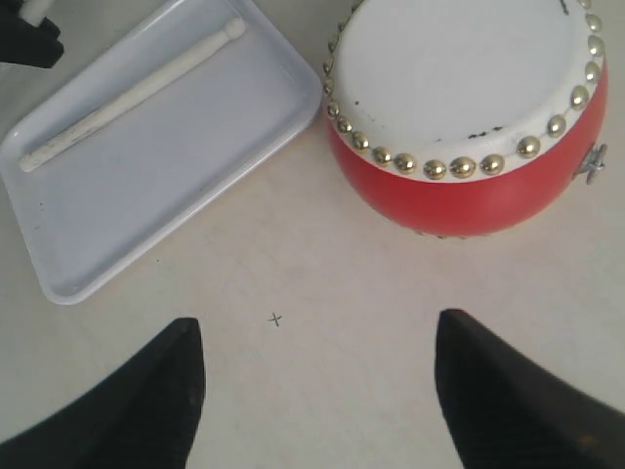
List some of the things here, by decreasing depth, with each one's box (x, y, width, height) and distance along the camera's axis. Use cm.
white plastic tray: [0, 0, 321, 305], 38.5 cm
red drum: [324, 0, 283, 237], 20.1 cm

